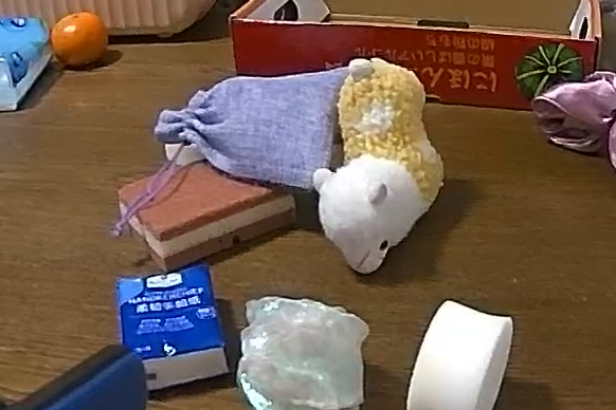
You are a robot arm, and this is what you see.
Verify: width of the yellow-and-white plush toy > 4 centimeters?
Yep.
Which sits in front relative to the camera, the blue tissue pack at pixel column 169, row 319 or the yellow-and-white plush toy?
The blue tissue pack.
